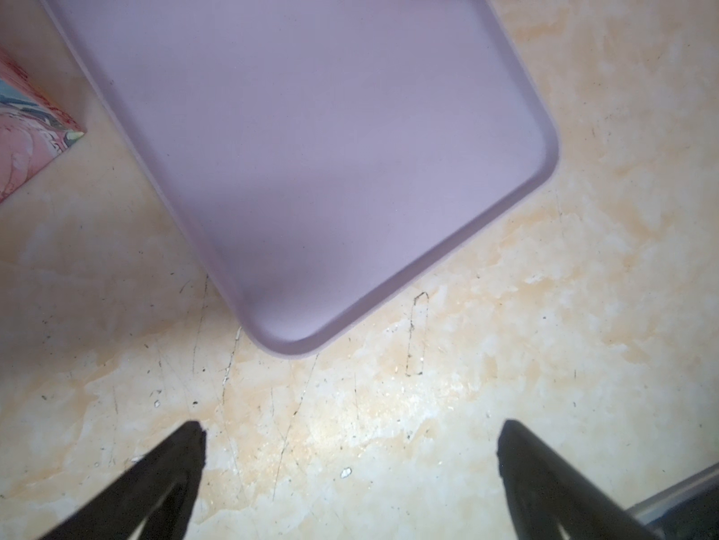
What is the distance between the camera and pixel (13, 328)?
~17.3 centimetres
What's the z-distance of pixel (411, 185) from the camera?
~22.3 centimetres
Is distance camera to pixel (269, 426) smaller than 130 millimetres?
no
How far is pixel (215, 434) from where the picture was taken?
~19.3 centimetres
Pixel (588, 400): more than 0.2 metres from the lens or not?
yes
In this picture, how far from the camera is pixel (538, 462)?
~7.6 centimetres
